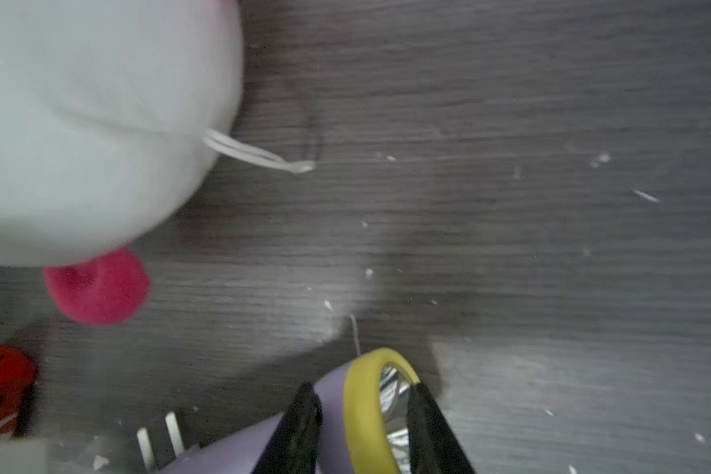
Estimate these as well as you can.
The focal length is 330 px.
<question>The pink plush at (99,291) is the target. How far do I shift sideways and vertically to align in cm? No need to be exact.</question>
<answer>8 centimeters left, then 2 centimeters up.</answer>
